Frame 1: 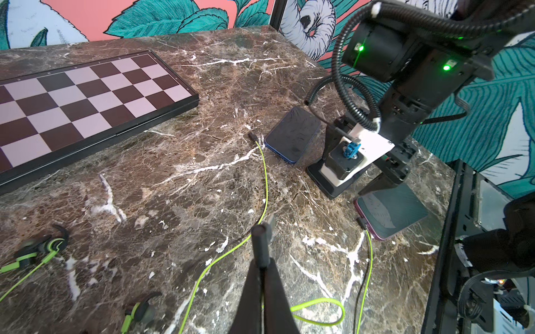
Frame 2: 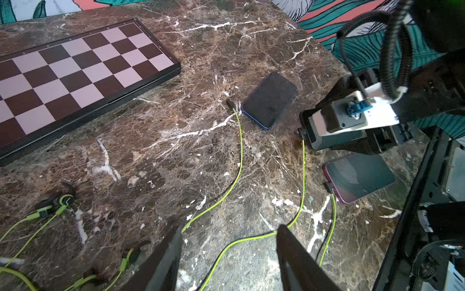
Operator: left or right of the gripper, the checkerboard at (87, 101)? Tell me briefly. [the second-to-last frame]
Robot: The checkerboard at (87, 101) is positioned to the gripper's left.
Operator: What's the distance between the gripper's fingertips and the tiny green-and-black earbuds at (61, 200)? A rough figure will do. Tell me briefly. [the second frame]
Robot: The separation between the fingertips and the tiny green-and-black earbuds at (61, 200) measures 22cm.
